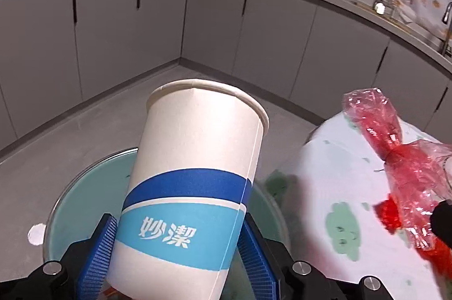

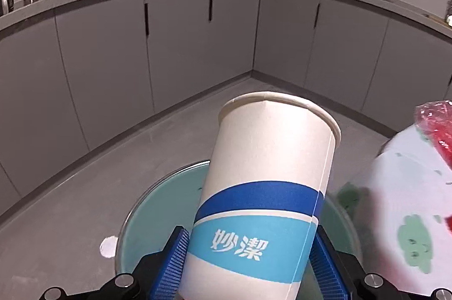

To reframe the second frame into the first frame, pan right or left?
right
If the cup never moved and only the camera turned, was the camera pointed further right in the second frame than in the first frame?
no
